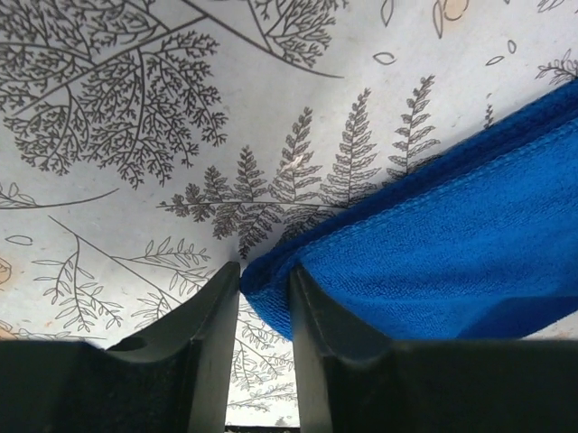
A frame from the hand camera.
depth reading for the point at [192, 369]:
0.06 meters
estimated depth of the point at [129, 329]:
0.16 meters
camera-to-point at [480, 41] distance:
0.11 meters
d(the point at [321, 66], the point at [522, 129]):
0.08 meters
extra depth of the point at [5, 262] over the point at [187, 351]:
0.05 meters
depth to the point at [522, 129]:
0.13 meters
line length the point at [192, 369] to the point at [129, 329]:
0.11 meters
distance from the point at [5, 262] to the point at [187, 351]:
0.09 meters
